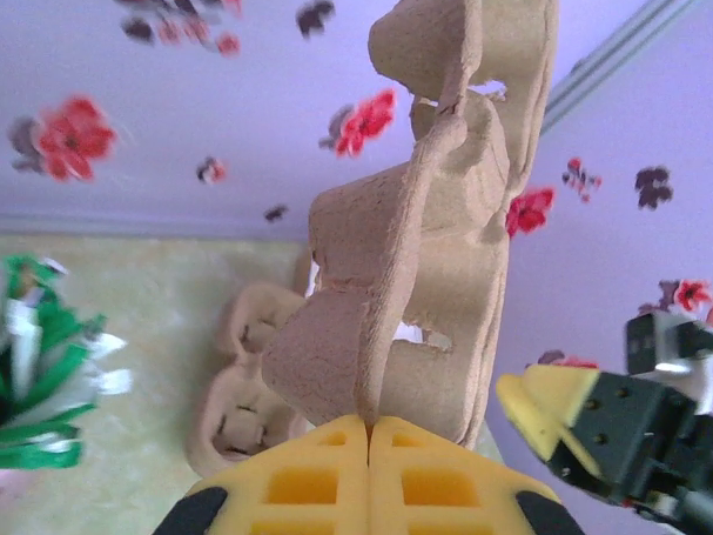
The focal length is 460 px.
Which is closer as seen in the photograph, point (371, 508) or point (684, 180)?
point (371, 508)

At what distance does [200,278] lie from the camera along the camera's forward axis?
60.3 cm

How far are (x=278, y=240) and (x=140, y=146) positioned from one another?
0.258 m

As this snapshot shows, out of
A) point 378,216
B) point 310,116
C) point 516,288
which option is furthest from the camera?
point 516,288

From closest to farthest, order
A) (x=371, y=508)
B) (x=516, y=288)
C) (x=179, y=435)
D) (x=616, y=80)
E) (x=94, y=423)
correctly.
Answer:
(x=371, y=508) < (x=94, y=423) < (x=179, y=435) < (x=616, y=80) < (x=516, y=288)

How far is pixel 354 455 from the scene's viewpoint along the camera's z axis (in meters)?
0.073

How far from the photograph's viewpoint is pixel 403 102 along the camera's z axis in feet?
1.962

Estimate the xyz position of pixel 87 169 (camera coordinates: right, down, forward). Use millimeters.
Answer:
(-296, -107, 509)

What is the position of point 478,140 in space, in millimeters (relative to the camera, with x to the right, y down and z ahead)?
(33, -34, 123)

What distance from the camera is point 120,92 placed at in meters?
0.443

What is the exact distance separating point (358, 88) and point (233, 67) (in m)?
0.153

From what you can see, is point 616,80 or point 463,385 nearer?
point 463,385

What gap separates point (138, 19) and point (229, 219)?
0.322 m

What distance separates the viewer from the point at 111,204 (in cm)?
56.6

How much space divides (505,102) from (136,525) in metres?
0.478

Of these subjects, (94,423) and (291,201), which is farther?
(291,201)

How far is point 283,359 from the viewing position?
127 millimetres

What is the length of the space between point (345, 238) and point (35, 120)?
45.5 cm

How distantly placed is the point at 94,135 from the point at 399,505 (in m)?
0.524

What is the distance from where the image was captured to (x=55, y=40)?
382mm

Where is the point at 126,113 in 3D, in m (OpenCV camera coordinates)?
(-0.232, -0.155, 0.465)

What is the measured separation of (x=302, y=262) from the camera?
689 millimetres

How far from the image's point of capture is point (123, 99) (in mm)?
451
